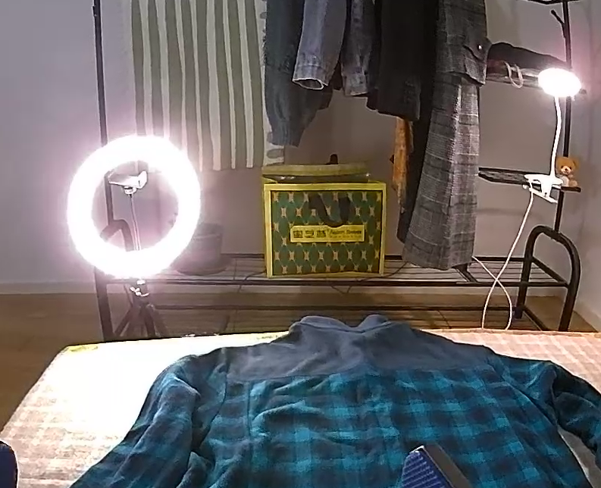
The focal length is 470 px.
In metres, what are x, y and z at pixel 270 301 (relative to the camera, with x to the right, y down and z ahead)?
(-0.109, 0.209, 1.699)

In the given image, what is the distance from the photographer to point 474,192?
1.254m

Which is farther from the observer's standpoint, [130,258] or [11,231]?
[11,231]

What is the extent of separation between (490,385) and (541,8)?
1456mm

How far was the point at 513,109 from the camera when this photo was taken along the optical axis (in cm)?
153.0

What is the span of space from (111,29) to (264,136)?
544 mm

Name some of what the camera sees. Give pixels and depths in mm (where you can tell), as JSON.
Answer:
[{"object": "checked beige bed cover", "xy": [82, 411], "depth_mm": 625}, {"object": "clip lamp", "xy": [558, 85], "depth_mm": 1068}, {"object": "glowing ring light", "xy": [133, 217]}, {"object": "yellow-green box", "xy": [323, 229], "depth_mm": 1277}]

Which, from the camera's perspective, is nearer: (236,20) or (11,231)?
(236,20)

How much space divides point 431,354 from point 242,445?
1.139 feet

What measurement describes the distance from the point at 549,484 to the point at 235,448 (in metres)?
0.386

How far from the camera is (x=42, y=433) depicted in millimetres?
567

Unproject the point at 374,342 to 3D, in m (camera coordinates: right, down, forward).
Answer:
(0.124, 0.157, 0.754)

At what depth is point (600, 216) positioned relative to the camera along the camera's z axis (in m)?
1.617

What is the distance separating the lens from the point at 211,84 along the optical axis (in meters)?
1.182

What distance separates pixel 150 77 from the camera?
3.789 ft

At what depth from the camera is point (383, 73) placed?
1.045 meters

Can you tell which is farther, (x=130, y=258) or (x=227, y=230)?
(x=227, y=230)

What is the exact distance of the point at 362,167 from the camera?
4.490 ft
